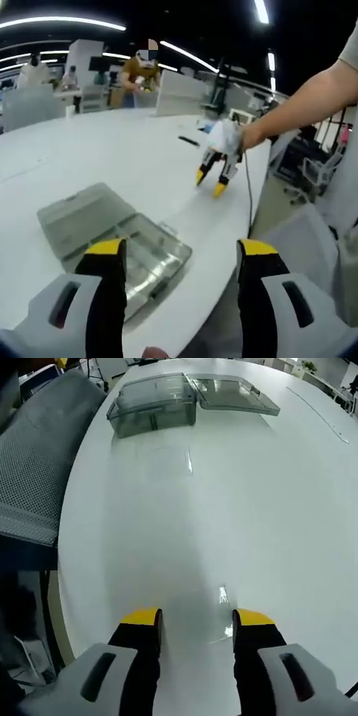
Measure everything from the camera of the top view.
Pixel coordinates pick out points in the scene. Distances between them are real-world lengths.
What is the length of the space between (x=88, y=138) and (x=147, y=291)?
0.631 m

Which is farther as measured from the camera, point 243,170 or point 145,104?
point 145,104

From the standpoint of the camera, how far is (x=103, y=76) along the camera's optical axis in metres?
2.788

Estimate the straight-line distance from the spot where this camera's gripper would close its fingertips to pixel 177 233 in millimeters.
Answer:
190

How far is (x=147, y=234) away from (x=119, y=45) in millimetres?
5152

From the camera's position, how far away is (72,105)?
0.762m

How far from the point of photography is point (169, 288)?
0.666 feet

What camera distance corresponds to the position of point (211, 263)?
0.258 m

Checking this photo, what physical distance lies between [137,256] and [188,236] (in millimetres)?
121

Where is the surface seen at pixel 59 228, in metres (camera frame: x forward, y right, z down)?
(0.209, -0.209, 0.088)

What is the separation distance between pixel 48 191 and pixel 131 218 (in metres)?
0.245

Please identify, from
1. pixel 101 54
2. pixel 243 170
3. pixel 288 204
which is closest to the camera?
pixel 243 170

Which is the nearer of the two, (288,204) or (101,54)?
(288,204)

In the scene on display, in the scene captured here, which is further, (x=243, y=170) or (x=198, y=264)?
(x=243, y=170)

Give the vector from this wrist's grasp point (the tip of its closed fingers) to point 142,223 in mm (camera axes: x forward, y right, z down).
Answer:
(136, -61, 32)

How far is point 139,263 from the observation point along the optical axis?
9.11 inches

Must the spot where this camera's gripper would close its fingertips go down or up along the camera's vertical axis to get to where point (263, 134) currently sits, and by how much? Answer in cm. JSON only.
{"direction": "up", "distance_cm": 15.6}

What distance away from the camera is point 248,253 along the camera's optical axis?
0.087 metres

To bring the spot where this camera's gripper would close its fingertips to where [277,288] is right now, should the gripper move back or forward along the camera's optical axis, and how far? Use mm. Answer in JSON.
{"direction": "back", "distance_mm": 76}

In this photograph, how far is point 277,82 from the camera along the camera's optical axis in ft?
11.433

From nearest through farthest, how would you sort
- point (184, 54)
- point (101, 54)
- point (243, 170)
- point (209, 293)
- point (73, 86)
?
point (209, 293)
point (243, 170)
point (73, 86)
point (101, 54)
point (184, 54)

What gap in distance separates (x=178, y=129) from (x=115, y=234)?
31.41 inches

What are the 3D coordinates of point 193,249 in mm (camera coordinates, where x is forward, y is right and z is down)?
(278, 27, 133)

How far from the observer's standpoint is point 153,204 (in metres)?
0.360

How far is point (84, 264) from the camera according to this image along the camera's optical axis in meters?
0.069

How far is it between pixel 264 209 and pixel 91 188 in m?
2.006

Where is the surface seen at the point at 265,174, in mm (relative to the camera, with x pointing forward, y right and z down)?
(654, 397, -17)
